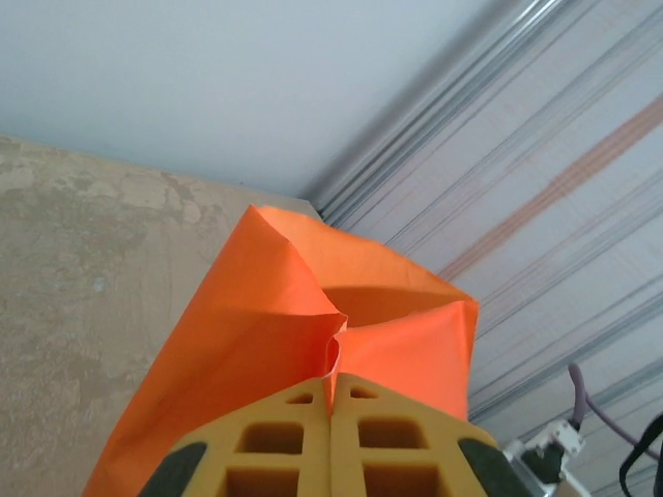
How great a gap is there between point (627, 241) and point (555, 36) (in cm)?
35.4

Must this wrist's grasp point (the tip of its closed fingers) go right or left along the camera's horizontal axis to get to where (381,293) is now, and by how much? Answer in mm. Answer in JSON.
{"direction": "right", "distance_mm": 23}

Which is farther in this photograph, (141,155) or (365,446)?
(141,155)

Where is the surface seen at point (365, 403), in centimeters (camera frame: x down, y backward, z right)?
(3.0, -7.6, 0.7)

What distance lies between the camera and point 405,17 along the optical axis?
594mm

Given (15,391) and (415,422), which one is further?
(15,391)

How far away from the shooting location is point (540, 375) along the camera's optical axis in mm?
666

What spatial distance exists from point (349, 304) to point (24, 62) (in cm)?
37.4

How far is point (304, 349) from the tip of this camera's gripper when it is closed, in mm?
20

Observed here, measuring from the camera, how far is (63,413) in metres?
0.228

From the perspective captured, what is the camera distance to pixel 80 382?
0.807 ft

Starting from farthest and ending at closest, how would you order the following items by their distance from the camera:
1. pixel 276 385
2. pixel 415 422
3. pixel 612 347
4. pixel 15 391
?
pixel 612 347
pixel 15 391
pixel 276 385
pixel 415 422

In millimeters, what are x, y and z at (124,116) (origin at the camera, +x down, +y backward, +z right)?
(-145, -448, -227)

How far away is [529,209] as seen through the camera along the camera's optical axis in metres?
0.678

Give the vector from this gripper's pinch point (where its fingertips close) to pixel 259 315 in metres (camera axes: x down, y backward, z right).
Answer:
(-0.014, -0.025, -0.021)

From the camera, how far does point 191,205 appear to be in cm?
47.0

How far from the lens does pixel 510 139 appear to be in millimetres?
694

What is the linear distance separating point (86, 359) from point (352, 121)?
611 millimetres

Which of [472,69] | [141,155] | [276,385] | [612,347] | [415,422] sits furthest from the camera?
[472,69]

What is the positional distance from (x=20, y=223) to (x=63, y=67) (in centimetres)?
16.9

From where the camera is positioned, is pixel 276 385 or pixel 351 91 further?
pixel 351 91

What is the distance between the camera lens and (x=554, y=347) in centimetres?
65.7

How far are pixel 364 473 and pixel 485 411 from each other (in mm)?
747

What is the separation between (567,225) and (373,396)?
691 millimetres

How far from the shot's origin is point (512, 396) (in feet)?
2.246

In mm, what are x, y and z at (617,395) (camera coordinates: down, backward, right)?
(231, -618, 450)

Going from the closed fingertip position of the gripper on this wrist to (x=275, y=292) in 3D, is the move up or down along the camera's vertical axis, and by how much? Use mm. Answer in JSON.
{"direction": "up", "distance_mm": 20}
